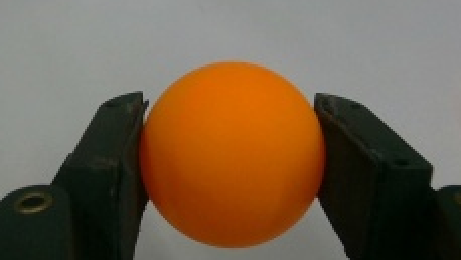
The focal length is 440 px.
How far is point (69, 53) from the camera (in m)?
0.19
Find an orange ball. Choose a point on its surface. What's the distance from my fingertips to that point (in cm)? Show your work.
Where the fingertips would meet: pixel (226, 135), depth ≈ 11.2 cm
Orange ball: pixel (232, 138), depth ≈ 7.5 cm
Forward = object depth - fingertip depth = 7.5 - 11.2 = -3.7 cm
Right of the fingertips ≈ -0.2 cm
Down from the fingertips ≈ -0.2 cm
Distance = √(forward² + right² + down²) = √((-3.7)² + (-0.2)² + (-0.2)²) = 3.7 cm
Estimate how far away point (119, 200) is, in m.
0.07
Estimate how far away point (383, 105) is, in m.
0.20
